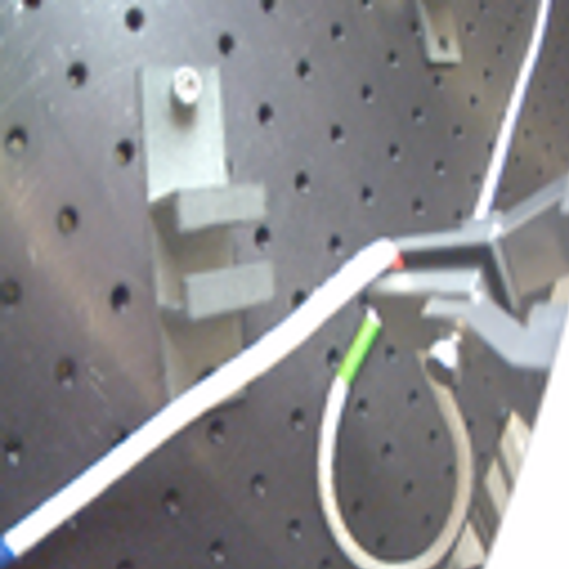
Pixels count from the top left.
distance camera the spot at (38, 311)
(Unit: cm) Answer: 12.5cm
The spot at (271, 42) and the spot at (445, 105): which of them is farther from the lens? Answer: The spot at (445, 105)
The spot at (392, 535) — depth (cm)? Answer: 21.2cm
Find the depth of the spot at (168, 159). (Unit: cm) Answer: 14.5cm
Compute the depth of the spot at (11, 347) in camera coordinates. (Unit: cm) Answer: 12.0cm
